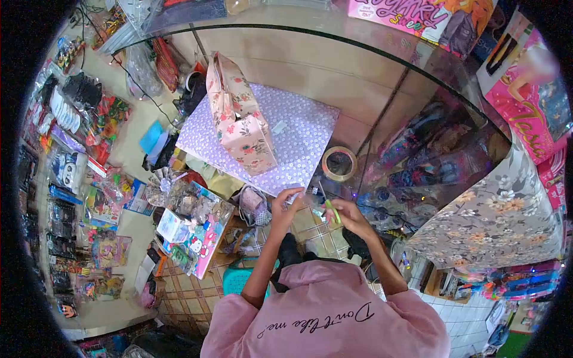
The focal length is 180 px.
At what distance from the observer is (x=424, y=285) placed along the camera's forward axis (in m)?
1.207

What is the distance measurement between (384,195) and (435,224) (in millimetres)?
394

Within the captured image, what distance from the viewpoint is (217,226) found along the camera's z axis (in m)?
0.941

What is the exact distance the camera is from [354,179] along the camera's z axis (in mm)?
735

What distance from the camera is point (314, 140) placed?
52.5 cm

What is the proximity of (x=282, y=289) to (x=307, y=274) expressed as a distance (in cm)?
9.4

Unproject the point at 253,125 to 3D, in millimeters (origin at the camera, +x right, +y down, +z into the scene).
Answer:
(-79, -90, 302)

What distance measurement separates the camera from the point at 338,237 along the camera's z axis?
1.435 m

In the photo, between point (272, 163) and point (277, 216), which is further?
point (272, 163)

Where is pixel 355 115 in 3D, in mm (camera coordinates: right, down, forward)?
(181, -197, 540)

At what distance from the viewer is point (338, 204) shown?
0.445 metres

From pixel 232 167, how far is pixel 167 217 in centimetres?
64.2

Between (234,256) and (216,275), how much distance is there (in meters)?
0.319

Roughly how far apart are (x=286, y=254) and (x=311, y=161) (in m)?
1.085

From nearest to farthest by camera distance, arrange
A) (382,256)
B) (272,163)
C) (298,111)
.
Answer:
(382,256) < (272,163) < (298,111)

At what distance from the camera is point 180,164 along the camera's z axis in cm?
99.8

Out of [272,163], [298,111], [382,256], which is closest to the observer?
[382,256]

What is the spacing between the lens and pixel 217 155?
525 millimetres

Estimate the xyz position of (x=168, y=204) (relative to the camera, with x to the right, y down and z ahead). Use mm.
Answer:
(-695, 146, 790)

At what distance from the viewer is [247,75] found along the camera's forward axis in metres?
0.572

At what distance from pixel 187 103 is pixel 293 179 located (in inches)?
18.89

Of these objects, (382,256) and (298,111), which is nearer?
(382,256)
